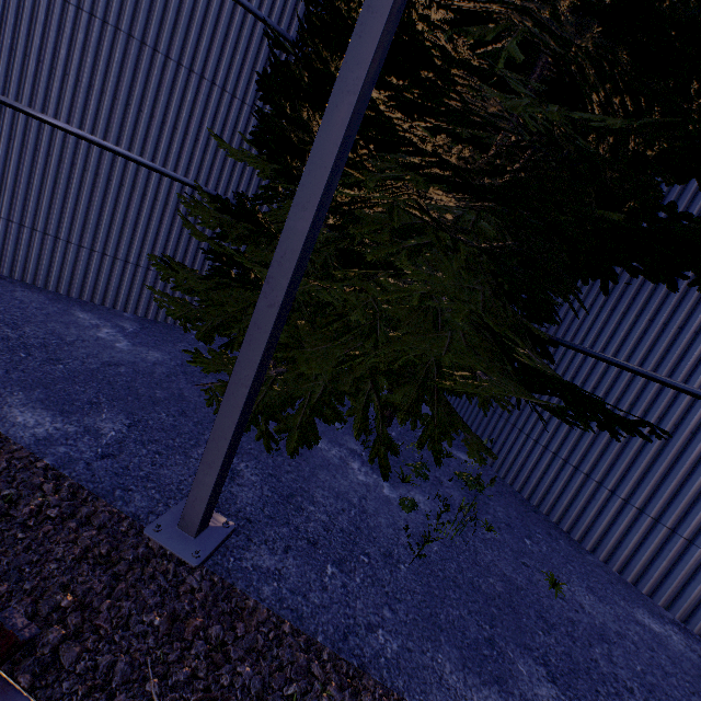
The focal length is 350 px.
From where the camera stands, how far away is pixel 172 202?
6648mm

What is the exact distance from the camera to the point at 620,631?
12.9 ft

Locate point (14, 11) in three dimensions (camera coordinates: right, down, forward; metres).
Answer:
(-5.13, -5.18, 5.36)

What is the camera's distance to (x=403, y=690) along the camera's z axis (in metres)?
2.43

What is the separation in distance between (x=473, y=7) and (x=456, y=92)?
53.9 inches

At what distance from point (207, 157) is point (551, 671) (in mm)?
8604

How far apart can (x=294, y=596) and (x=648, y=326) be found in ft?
20.2

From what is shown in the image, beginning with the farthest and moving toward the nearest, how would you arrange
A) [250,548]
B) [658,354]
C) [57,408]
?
[658,354] → [57,408] → [250,548]

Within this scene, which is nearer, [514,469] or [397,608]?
[397,608]

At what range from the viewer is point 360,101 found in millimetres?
2150

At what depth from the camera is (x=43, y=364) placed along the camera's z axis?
4.29 meters

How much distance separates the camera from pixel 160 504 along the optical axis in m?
3.06

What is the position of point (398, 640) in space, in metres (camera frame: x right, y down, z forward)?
(0.38, 2.28, 2.76)

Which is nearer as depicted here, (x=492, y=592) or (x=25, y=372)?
(x=492, y=592)

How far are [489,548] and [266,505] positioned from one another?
2887mm

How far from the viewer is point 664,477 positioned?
16.1 ft

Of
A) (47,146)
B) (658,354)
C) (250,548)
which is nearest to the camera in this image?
(250,548)

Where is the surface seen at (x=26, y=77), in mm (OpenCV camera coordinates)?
(-5173, -4367, 5602)

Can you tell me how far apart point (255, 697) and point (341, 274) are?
16.5 feet

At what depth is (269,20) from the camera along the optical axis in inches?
246

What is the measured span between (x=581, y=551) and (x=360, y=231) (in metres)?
5.70

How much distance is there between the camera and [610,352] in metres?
5.74

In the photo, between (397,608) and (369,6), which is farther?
(397,608)
